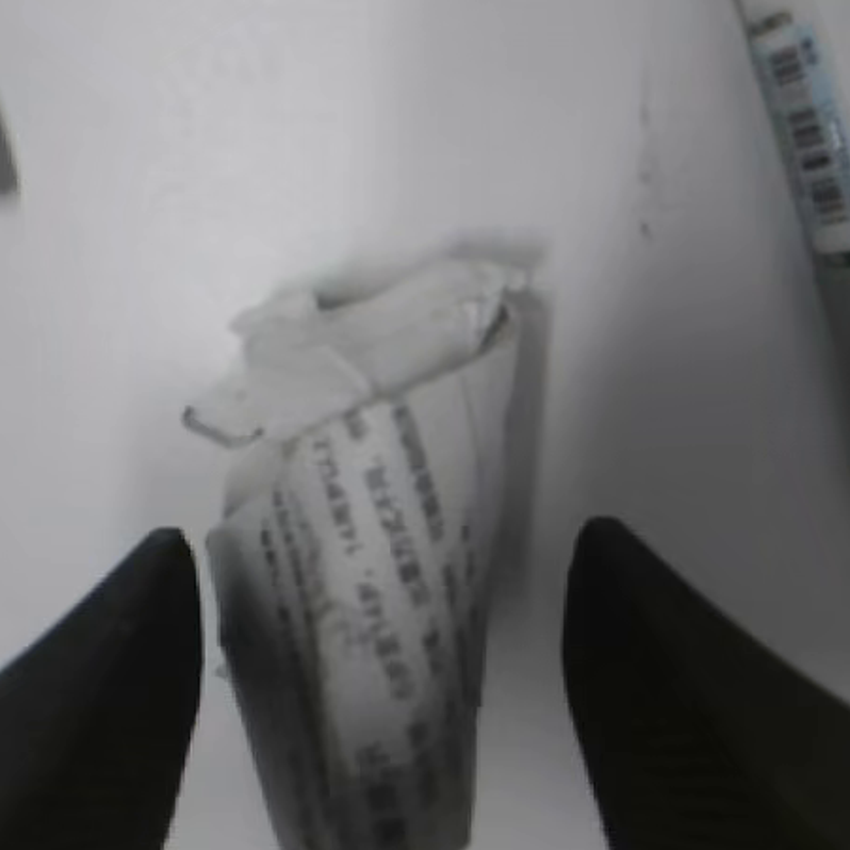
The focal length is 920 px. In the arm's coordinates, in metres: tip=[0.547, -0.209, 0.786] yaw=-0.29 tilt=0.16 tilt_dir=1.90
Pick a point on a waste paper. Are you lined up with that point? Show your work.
Waste paper: pixel (355, 607)
Where the gripper would land: (384, 594)
Error right in the picture ≈ 0.000 m
Error up in the picture ≈ 0.016 m
Picture right, in the arm's axes = (cos(yaw), sin(yaw)) = (cos(-0.29), sin(-0.29)) = (0.958, -0.286)
Picture up, in the arm's axes = (-sin(yaw), cos(yaw)) = (0.286, 0.958)
Move = error right · picture right + error up · picture up = 0.000 · (0.958, -0.286) + 0.016 · (0.286, 0.958) = (0.005, 0.015) m
Target = tip + move = (0.547, -0.209) + (0.005, 0.015) = (0.552, -0.194) m
Length of the move = √(0.005² + 0.015²) = 0.016 m
Lined up (within 0.02 m)? 0.016 < 0.02, so yes
